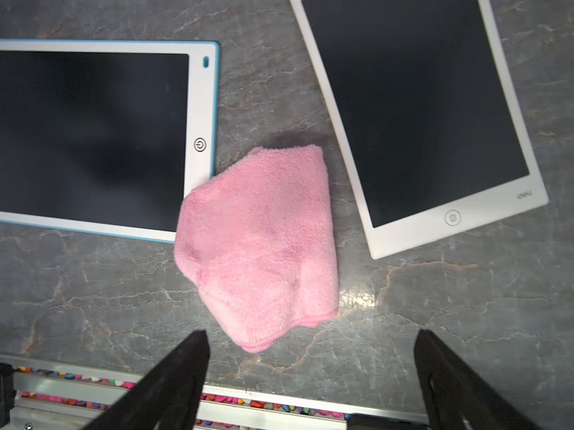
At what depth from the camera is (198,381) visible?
0.09m

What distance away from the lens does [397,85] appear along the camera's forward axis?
0.692 ft

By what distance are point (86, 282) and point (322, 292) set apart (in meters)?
0.27

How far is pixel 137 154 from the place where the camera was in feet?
0.87

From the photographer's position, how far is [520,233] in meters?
0.20

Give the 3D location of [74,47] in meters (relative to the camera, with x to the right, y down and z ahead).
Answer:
(-0.222, -0.164, 0.271)

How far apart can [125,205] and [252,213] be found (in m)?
0.16

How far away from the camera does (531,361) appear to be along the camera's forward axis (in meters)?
0.21

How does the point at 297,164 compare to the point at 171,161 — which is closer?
the point at 297,164

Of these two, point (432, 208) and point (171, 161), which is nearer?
point (432, 208)

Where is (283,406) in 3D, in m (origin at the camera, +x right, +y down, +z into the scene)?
(-0.002, 0.192, 0.264)

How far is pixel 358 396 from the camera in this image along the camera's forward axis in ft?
0.79

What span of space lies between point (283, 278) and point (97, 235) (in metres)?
0.22

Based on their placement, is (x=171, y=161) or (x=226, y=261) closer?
(x=226, y=261)

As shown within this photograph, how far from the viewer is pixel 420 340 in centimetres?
8.6

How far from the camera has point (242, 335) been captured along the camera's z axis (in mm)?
198

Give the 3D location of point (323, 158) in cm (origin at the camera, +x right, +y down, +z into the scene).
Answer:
(3.6, -5.1, 23.0)

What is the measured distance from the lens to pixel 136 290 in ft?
0.92

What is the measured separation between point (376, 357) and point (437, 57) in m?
0.27

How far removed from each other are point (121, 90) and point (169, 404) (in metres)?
0.29

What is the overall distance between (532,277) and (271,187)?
9.69 inches
